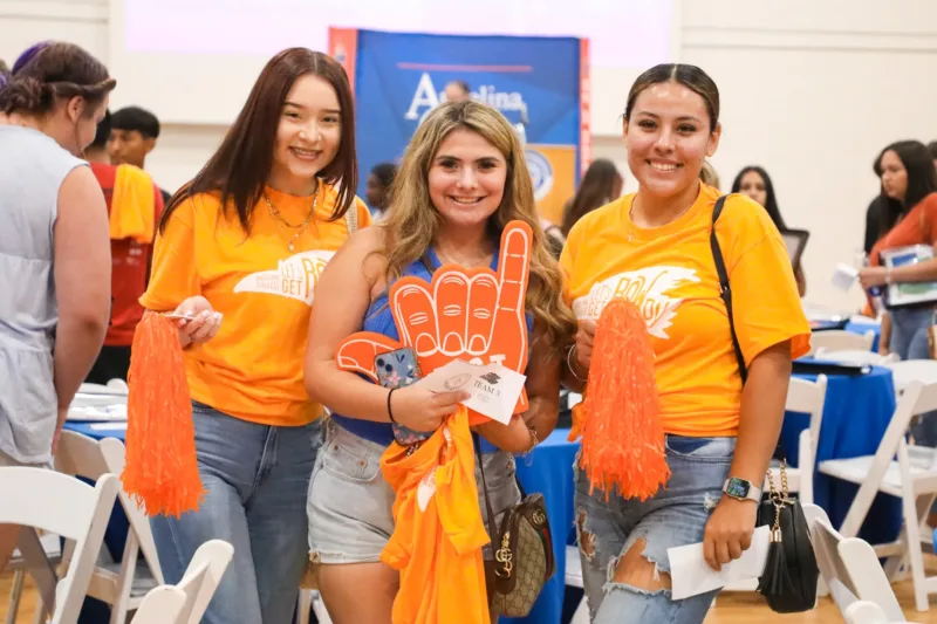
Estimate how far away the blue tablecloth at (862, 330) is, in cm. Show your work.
Edge pixels: (846, 325), (878, 349)
Actual span ~ 24.7 cm
Apparent span = sqrt((878 - 846)**2 + (349 - 325)**2) = 40 px
Focal length ~ 1100 px
Depth = focal length * actual span / apparent span = 1100 * 24.7 / 40 = 679.2 cm
